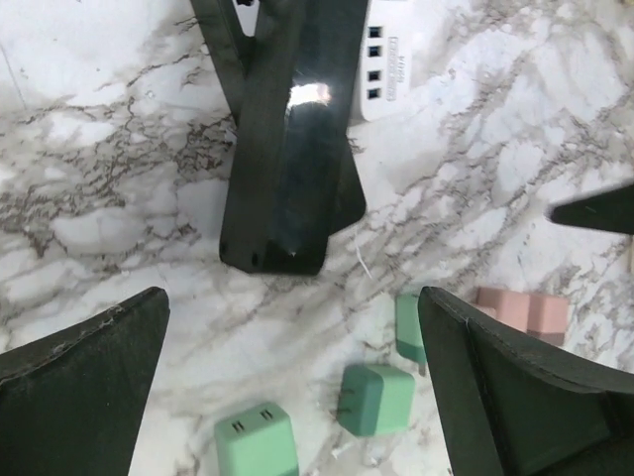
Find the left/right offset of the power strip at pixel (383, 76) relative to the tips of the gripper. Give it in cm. Right by 4.7 centimeters.
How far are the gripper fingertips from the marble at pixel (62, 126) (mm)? 140 millimeters.
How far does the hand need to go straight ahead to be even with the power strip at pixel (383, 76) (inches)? 5.7 inches.
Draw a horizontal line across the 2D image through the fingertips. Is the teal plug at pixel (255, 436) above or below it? Below.
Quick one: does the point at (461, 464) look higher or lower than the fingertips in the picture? Lower.
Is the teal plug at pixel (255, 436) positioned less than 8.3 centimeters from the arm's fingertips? No.
